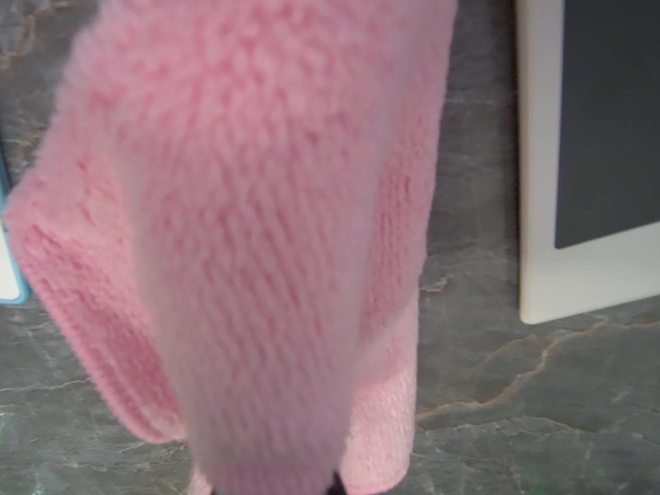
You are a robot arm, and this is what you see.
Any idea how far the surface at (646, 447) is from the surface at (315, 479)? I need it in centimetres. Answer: Somewhere around 17.6 centimetres.
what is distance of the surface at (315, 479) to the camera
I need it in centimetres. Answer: Around 7.2 centimetres.
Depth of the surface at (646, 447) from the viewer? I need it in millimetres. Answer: Close to 176 millimetres.
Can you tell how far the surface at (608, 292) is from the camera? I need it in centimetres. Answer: It's about 12.9 centimetres away.
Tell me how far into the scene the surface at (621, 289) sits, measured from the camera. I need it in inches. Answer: Roughly 5.1 inches.
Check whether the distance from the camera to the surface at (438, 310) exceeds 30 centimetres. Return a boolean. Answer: False
